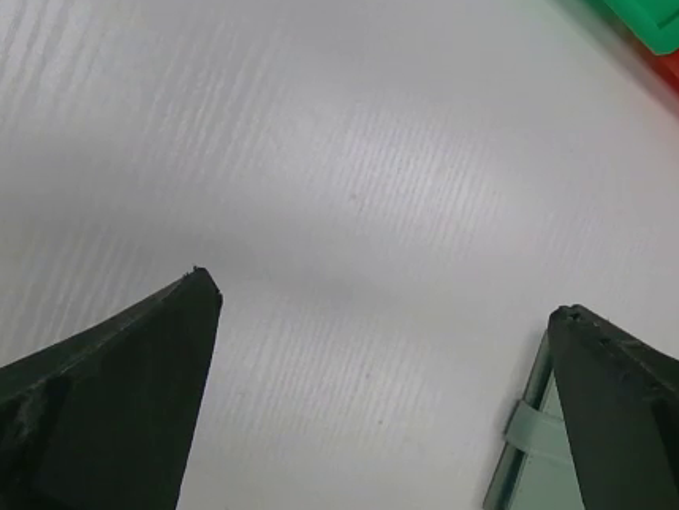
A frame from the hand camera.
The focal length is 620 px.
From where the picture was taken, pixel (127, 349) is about 11.2 centimetres away.
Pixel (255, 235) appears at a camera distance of 24.9 centimetres.
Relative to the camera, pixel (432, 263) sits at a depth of 28.3 centimetres.
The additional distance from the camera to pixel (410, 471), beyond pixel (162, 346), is 17.3 centimetres.
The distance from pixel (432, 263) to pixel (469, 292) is 2.6 centimetres.
